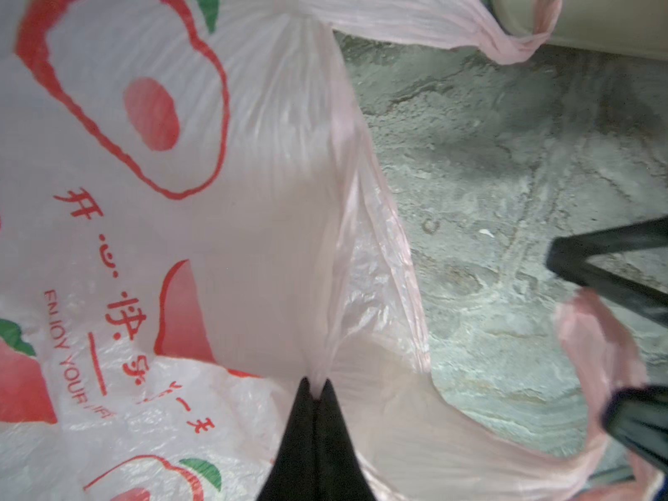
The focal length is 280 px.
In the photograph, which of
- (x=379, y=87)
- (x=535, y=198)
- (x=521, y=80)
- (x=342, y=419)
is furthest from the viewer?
(x=535, y=198)

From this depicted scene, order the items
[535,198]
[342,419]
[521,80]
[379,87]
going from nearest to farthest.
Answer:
[342,419]
[379,87]
[521,80]
[535,198]

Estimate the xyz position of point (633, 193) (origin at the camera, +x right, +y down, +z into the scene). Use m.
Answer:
(0.268, -0.048, 0.264)

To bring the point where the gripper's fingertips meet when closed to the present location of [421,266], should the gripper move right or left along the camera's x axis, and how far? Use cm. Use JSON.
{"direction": "right", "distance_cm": 7.3}

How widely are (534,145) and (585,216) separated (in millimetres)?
82

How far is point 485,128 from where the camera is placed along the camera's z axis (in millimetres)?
212

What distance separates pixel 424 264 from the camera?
219 millimetres

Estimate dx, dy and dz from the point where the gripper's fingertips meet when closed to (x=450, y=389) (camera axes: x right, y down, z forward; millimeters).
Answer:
(103, 63, 151)

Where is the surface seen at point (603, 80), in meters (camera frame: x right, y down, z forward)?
(0.218, -0.129, 0.233)

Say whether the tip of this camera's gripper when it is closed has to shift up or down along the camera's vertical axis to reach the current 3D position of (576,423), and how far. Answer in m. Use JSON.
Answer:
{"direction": "down", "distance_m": 0.112}

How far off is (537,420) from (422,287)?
182mm

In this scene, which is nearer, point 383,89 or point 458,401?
point 383,89

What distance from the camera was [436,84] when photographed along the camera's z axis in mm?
195

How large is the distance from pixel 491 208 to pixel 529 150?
0.172 ft

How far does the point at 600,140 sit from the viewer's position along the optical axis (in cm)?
24.3

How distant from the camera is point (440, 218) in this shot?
0.707 ft

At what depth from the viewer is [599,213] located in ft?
0.844

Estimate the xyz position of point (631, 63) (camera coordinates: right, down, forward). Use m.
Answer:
(0.246, -0.145, 0.237)

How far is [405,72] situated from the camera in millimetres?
187

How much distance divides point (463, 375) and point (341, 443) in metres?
0.218

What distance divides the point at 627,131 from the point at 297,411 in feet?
1.117

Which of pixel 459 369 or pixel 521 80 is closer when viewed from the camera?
pixel 521 80

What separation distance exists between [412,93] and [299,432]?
197 mm

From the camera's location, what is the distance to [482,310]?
0.242 m

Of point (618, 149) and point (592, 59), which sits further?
point (618, 149)

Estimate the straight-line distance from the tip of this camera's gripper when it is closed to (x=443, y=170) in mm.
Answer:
174

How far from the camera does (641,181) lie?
0.264 m
